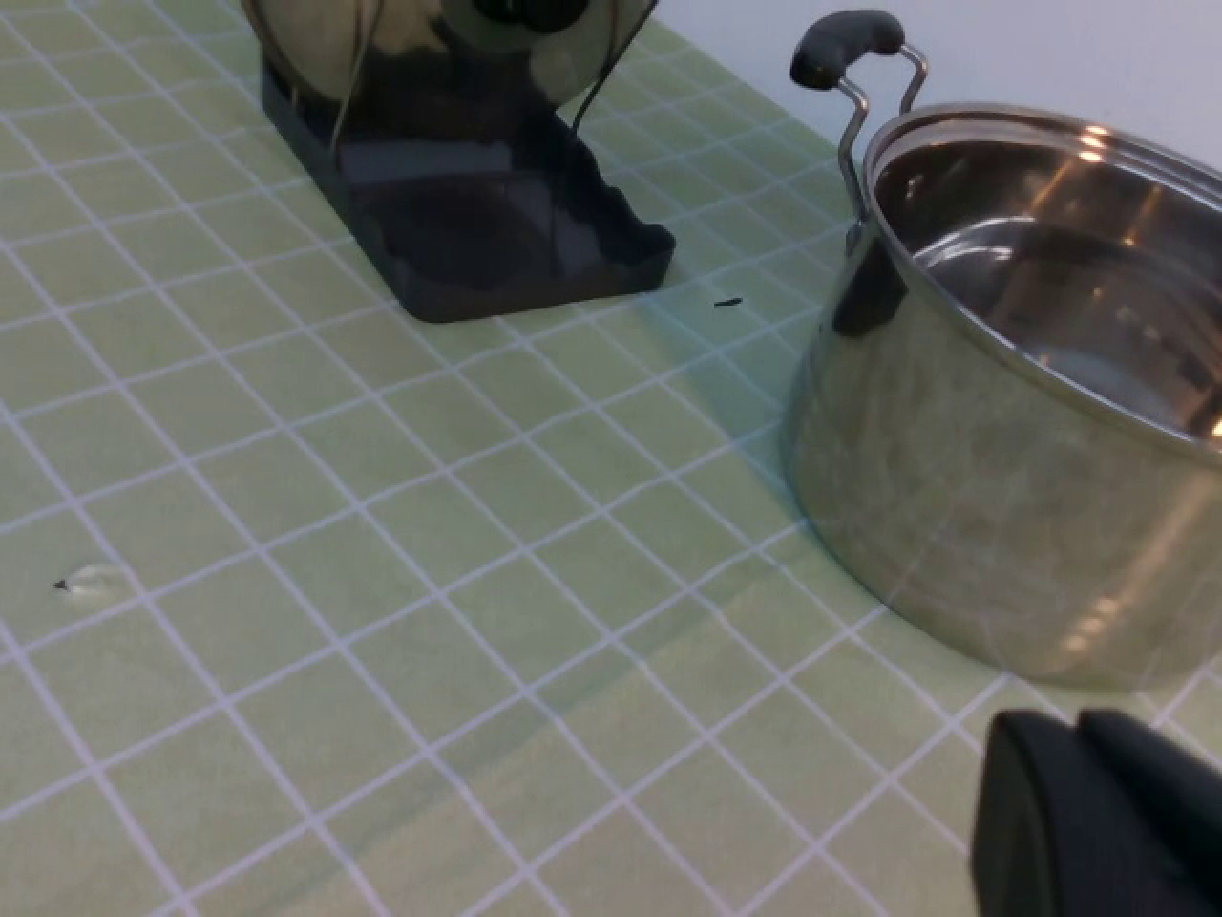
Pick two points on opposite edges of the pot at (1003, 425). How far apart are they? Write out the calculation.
True span ~ 23.6 cm
Opposite edges: (1002, 107), (1002, 665)
Apparent span = 665 - 107 = 558 px
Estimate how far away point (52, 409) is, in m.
0.428
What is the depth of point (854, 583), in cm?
46.8
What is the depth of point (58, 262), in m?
0.484
